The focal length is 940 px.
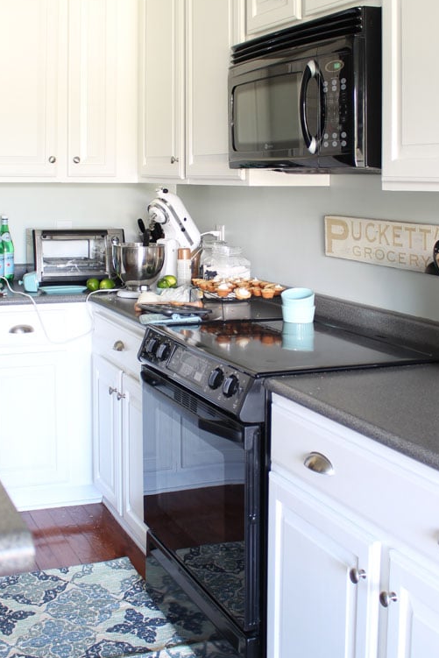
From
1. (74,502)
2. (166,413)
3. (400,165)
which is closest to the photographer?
(400,165)

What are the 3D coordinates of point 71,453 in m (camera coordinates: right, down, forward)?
(-0.63, 0.53, 3.97)

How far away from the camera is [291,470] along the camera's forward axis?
216 centimetres

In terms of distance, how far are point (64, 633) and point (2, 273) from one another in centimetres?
175

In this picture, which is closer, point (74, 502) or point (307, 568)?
point (307, 568)

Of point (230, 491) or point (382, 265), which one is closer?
point (230, 491)

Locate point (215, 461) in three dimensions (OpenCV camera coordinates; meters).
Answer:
(-0.01, 0.34, 2.42)

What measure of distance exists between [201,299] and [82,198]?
1244 mm

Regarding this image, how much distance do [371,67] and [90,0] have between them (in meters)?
2.03

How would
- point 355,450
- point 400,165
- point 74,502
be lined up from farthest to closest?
point 74,502
point 400,165
point 355,450

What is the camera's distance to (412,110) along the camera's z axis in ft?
7.23

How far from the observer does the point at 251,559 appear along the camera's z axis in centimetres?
230

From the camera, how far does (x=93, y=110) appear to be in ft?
13.4

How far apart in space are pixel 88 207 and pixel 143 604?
2.08m

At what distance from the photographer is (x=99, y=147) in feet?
13.5

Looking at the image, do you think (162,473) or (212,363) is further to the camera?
(162,473)

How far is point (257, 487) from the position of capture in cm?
227

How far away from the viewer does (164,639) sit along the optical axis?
9.26 ft

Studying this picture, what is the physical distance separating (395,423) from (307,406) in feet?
0.92

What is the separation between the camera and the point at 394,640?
1754 millimetres

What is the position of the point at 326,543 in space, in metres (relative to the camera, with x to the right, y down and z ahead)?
(0.23, 0.46, 2.00)

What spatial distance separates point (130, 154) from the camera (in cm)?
419

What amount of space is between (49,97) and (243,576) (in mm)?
2445
